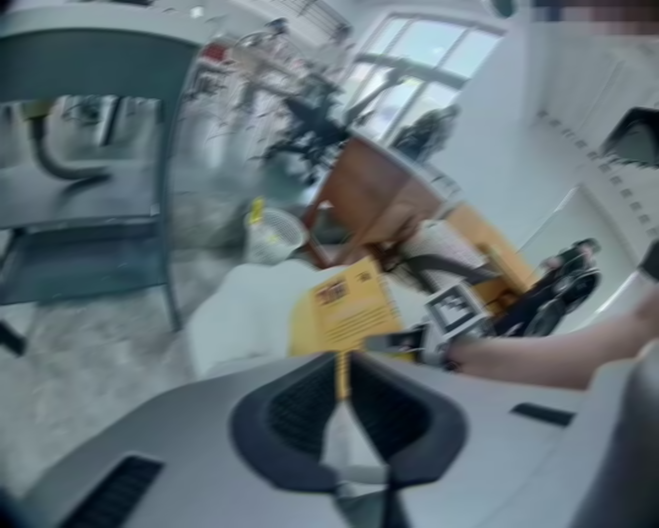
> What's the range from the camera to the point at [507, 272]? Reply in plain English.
In camera coordinates, the point at [507, 272] has a depth of 1.749 metres.
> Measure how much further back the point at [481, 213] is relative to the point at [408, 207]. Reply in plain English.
From the camera, the point at [481, 213] is more distant than the point at [408, 207] by 1.710 metres.
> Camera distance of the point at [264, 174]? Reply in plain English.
From the look of it, the point at [264, 174] is 1.063 metres from the camera.
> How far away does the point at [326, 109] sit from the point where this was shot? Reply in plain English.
The camera is separated from the point at [326, 109] by 1.059 metres.
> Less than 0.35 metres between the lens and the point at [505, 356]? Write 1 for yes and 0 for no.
1
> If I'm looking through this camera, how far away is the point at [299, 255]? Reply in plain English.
The range from the camera to the point at [299, 255] is 1.202 metres.
